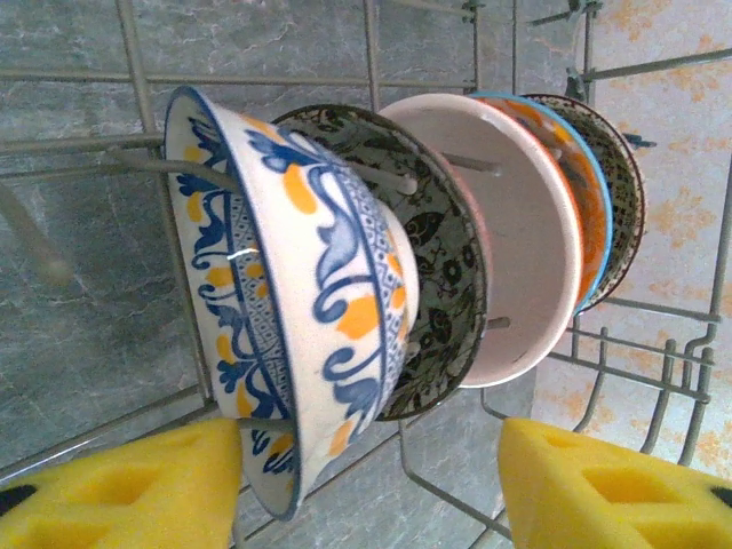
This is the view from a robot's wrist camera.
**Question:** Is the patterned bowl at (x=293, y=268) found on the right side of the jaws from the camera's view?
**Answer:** No

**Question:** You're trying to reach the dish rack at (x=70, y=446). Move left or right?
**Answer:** It's left for the dish rack at (x=70, y=446).

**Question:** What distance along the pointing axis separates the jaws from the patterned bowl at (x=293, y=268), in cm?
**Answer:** 0.7cm forward.

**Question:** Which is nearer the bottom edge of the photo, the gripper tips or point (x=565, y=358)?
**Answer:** The gripper tips are closer to the bottom edge than point (x=565, y=358).

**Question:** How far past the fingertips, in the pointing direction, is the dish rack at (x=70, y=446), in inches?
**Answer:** Approximately 2.4in.

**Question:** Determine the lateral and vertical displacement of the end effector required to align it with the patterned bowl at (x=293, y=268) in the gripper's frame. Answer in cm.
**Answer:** It's 1.5cm left and 3.6cm up in the gripper's frame.

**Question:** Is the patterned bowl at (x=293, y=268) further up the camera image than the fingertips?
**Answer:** Yes.

